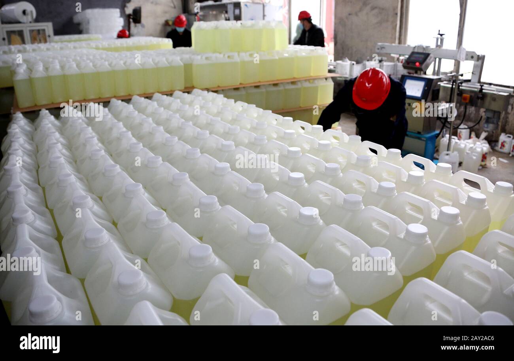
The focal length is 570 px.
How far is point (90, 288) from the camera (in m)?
1.089
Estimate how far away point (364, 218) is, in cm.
121.1
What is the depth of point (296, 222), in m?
1.198
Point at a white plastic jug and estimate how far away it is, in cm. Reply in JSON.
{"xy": [297, 289], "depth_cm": 101.0}
